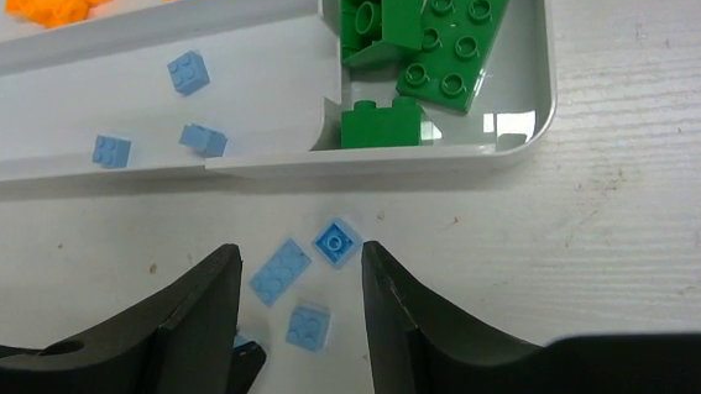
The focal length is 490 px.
1. Is it the light-blue block at (288,261) or the white tray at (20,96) that's closer to the gripper fingers?
The closer one is the light-blue block.
